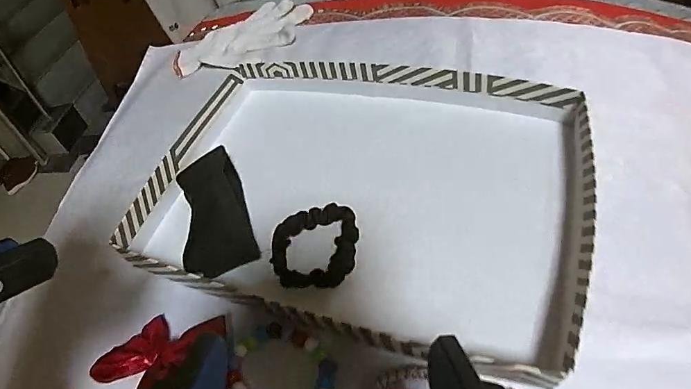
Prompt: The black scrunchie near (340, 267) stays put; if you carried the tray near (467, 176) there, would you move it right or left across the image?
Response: left

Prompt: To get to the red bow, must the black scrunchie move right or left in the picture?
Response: left

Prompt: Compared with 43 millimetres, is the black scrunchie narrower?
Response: Nope.

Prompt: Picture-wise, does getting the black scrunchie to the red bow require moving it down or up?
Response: down

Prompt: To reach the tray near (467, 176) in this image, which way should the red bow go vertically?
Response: up

